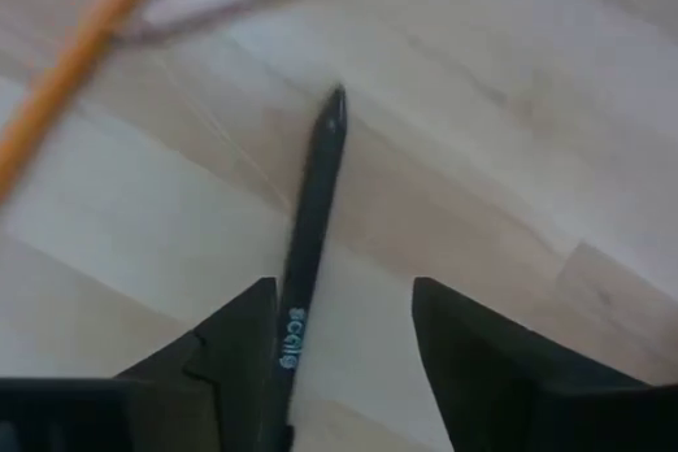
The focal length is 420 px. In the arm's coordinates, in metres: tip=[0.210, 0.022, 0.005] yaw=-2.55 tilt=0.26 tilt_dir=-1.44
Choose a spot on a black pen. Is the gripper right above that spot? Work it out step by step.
Black pen: pixel (311, 231)
Going straight down, the gripper lands at: (331, 272)
Error right in the image ~ -0.007 m
Error up in the image ~ 0.013 m
Image right, in the arm's axes = (cos(yaw), sin(yaw)) = (cos(-2.55), sin(-2.55)) = (-0.830, -0.558)
Image up, in the arm's axes = (-sin(yaw), cos(yaw)) = (0.558, -0.830)
Move = error right * image right + error up * image up = -0.007 * (-0.830, -0.558) + 0.013 * (0.558, -0.830) = (0.013, -0.007) m
Goal = tip + move = (0.210, 0.022) + (0.013, -0.007) = (0.223, 0.015) m
Length of the move = sqrt(0.013**2 + (-0.007)**2) = 0.015 m
Lined up (within 0.02 m)? 0.015 < 0.02, so yes
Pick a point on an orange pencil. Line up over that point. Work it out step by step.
Orange pencil: pixel (12, 146)
Going straight down, the gripper lands at: (331, 272)
Error right in the image ~ -0.088 m
Error up in the image ~ 0.037 m
Image right, in the arm's axes = (cos(yaw), sin(yaw)) = (cos(-2.55), sin(-2.55)) = (-0.830, -0.558)
Image up, in the arm's axes = (-sin(yaw), cos(yaw)) = (0.558, -0.830)
Move = error right * image right + error up * image up = -0.088 * (-0.830, -0.558) + 0.037 * (0.558, -0.830) = (0.094, 0.018) m
Goal = tip + move = (0.210, 0.022) + (0.094, 0.018) = (0.304, 0.040) m
Length of the move = sqrt(0.094**2 + 0.018**2) = 0.096 m
Lined up before the move (within 0.02 m)? 0.096 >= 0.02, so no
